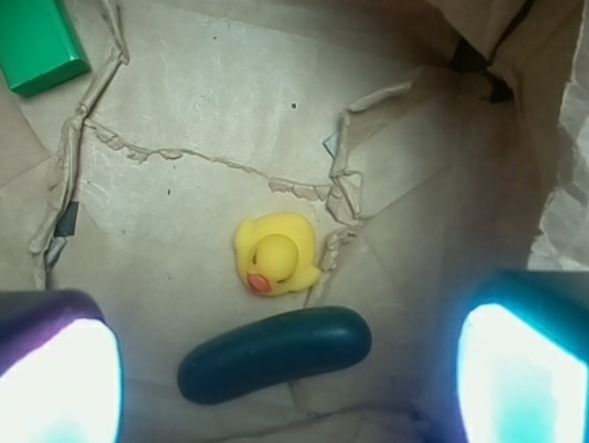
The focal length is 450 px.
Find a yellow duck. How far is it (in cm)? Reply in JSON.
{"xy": [276, 256], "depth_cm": 16.1}
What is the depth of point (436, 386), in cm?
17.5
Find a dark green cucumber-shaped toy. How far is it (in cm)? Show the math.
Pixel: (276, 355)
Opposite edges: (178, 378), (368, 326)
Size in the image = sqrt((368 - 178)^2 + (378 - 326)^2) = 197 px
True size ≈ 7.2 cm
Depth = focal length * true size / size in the image = 450 * 7.2 / 197 = 16.4 cm
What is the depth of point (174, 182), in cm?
18.4
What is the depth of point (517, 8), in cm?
11.4
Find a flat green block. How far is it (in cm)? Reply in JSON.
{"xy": [23, 12], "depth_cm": 17.0}
